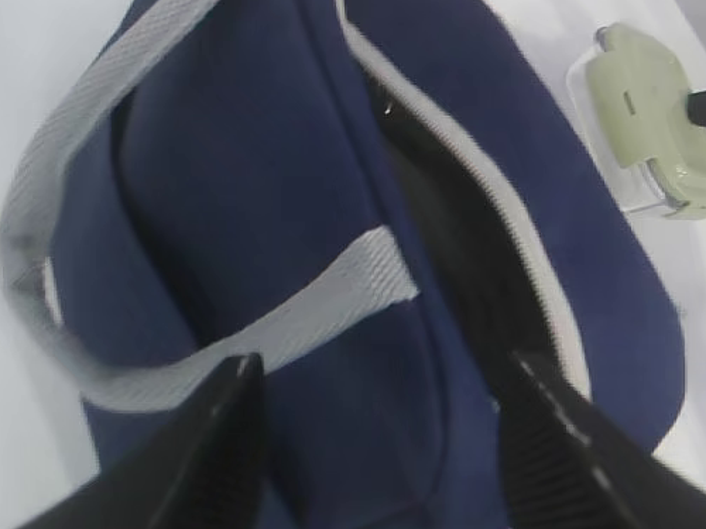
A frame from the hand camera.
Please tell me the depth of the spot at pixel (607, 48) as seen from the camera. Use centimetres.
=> 48.6
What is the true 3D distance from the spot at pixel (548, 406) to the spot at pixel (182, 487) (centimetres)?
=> 4.9
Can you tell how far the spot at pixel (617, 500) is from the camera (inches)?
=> 3.0
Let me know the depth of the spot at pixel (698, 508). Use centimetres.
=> 7.4
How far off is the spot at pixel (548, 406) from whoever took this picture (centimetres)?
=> 9.6
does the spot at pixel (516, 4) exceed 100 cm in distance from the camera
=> no
